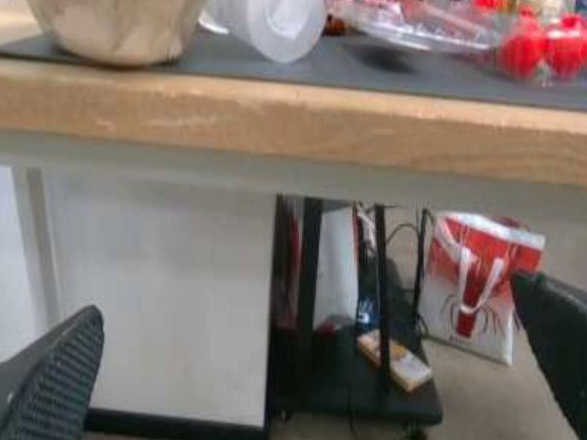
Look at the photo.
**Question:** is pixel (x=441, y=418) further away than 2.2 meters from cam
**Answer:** no

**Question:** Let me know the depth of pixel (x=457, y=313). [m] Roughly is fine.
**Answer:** 1.45

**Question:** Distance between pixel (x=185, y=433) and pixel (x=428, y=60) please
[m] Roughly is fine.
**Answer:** 0.91

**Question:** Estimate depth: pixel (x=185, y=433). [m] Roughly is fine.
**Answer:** 1.08

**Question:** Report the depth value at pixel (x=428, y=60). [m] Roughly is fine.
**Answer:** 0.35

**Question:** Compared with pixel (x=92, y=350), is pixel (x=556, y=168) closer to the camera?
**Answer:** no

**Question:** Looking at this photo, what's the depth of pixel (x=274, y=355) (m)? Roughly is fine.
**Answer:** 1.23

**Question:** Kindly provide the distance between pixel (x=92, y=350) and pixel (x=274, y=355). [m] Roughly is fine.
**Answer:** 1.15

